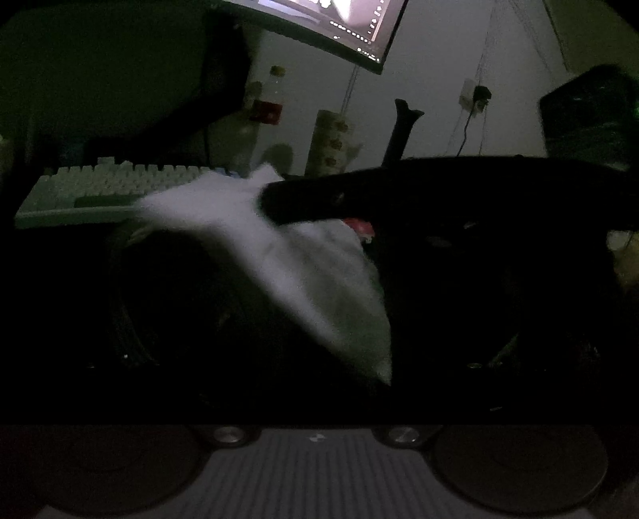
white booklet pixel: can't see any white booklet
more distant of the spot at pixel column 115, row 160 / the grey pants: grey pants not found
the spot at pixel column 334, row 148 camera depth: 22 inches
